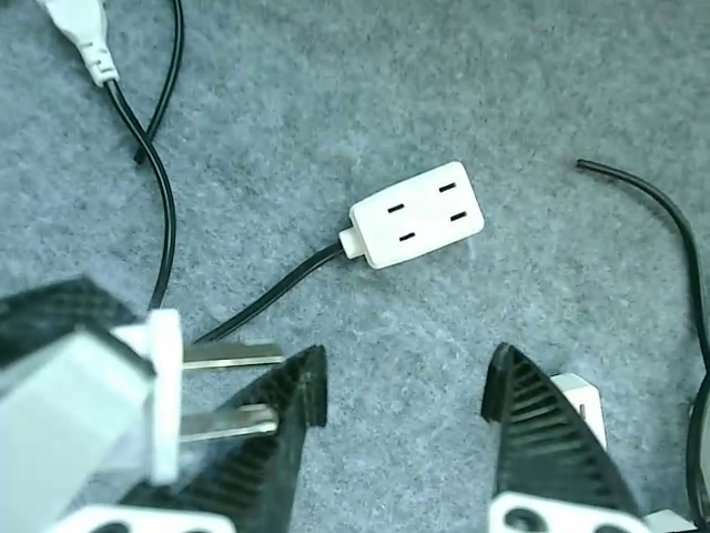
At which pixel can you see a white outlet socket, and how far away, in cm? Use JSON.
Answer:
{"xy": [417, 214], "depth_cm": 20.6}

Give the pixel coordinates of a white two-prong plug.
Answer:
(165, 400)

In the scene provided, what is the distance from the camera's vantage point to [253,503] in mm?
79

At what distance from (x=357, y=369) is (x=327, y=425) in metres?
0.028

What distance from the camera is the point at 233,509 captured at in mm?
78

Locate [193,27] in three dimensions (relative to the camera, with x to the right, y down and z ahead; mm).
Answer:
(-77, -105, 219)

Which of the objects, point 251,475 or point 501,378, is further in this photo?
point 501,378

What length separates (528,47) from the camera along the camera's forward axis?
23.1 centimetres

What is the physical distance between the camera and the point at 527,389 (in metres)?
0.111

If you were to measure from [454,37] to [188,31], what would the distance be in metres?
0.118

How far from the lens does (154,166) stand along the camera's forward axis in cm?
21.2

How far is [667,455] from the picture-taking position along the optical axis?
0.230m

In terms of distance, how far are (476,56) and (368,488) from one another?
7.85 inches

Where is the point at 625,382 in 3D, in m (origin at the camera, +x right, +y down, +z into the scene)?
(0.117, 0.052, 0.230)

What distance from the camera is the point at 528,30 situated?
231mm

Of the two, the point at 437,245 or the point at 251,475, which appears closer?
the point at 251,475

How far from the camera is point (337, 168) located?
22.1cm

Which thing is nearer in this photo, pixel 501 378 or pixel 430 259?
pixel 501 378

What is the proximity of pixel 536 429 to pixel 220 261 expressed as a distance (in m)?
0.159
